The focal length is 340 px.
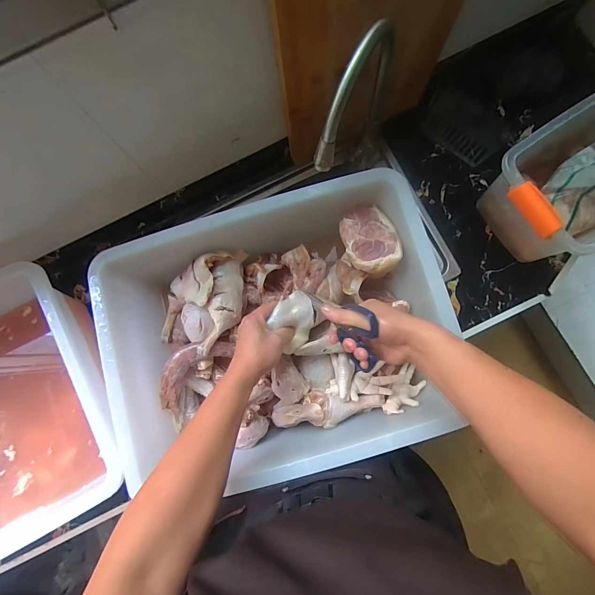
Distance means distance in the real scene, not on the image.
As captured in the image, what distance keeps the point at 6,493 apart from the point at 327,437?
53.9 cm

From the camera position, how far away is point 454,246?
630mm

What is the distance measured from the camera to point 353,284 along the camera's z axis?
56.2 centimetres

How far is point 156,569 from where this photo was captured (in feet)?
0.96

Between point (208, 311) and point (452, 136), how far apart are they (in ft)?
1.86

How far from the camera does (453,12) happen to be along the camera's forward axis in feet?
1.53

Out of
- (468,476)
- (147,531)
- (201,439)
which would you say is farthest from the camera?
(468,476)

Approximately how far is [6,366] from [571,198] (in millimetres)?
1403

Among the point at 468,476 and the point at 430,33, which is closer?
the point at 430,33

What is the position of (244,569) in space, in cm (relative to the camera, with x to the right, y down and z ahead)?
(-4.2, 21.6, 26.6)

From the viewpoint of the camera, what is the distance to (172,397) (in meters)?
0.55

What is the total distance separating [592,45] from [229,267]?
2.667ft

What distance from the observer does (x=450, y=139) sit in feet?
2.12

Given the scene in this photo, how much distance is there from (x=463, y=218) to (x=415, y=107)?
0.754 feet

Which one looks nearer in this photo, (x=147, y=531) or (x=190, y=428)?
(x=147, y=531)

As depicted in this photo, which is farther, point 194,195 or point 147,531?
point 194,195

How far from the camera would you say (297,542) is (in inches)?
11.21

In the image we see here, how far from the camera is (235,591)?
24.7 cm

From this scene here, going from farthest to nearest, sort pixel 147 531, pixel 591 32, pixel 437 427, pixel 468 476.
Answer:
pixel 591 32 > pixel 468 476 > pixel 437 427 > pixel 147 531

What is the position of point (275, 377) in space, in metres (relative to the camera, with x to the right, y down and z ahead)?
(-0.038, 0.138, 0.576)

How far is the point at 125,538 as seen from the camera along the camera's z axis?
0.30m

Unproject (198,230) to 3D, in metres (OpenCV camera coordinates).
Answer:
(-0.164, -0.111, 0.555)

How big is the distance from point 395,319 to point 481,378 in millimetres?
112
